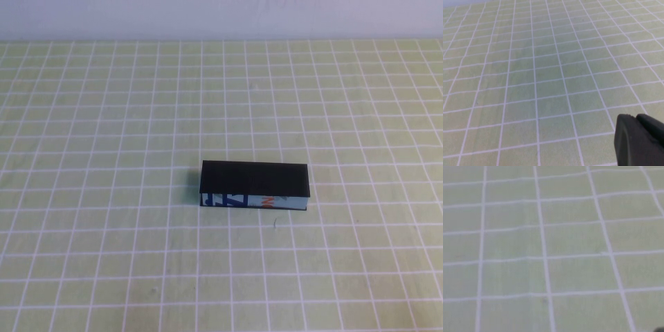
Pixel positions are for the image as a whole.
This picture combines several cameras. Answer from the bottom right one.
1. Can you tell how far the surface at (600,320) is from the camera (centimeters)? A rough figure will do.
31 cm from the camera.
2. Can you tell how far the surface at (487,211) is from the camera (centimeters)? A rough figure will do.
40 cm from the camera.
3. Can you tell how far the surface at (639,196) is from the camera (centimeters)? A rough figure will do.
41 cm from the camera.
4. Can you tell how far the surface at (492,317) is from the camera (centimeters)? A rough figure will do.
31 cm from the camera.
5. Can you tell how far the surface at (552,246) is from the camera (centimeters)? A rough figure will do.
37 cm from the camera.
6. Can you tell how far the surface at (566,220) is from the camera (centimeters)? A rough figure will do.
39 cm from the camera.
